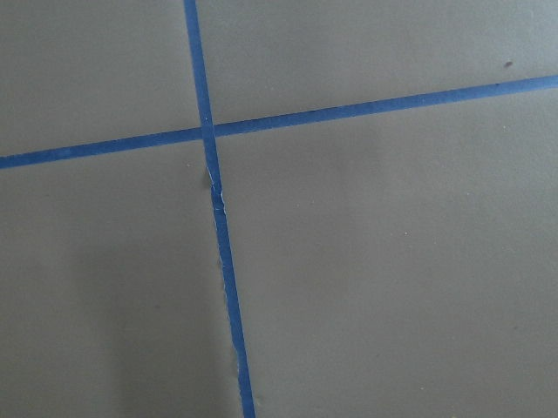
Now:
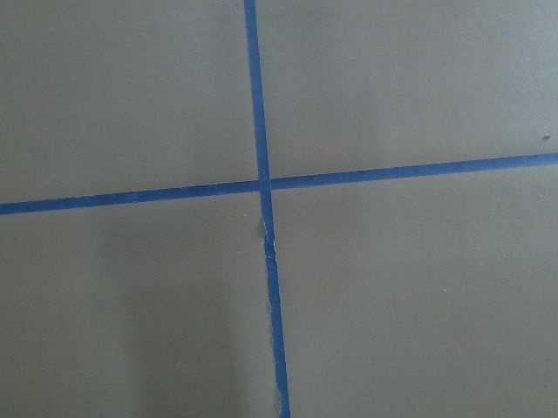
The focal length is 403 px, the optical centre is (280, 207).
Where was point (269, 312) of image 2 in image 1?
[221, 267]
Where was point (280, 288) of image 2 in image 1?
[231, 242]
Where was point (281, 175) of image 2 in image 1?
[225, 120]
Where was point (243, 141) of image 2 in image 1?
[182, 85]
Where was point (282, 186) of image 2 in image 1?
[227, 132]
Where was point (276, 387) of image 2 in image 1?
[233, 346]
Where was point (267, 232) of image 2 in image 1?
[213, 183]
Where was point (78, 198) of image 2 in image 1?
[5, 157]
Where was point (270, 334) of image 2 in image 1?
[223, 291]
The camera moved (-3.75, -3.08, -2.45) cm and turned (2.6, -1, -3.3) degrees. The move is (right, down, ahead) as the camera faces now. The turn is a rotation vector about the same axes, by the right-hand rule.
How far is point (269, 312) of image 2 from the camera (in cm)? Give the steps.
Match in image 1: (221, 267)
Lens distortion: small
With the camera's turn undone = (221, 267) rotated by (-2.6, 1, 3.3) degrees = (224, 282)
Shift in x = 224 - 269 = -45 px
Pixels from centre = 224 - 280 = -56 px
Depth = (focal length * move right - pixels from centre * move ahead) / shift = (403 * (-3.75) - (-56) * (-2.45)) / (-45) = (-1511.25 - 137.2) / (-45) = -1648.45 / (-45) = 36.6 cm
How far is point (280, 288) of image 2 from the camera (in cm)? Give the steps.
Match in image 1: (231, 242)
Lens distortion: small
With the camera's turn undone = (231, 242) rotated by (-2.6, 1, 3.3) degrees = (235, 258)
Shift in x = 235 - 280 = -45 px
Pixels from centre = 235 - 280 = -45 px
Depth = (focal length * move right - pixels from centre * move ahead) / shift = (403 * (-3.75) - (-45) * (-2.45)) / (-45) = (-1511.25 - 110.25) / (-45) = -1621.5 / (-45) = 36.0 cm
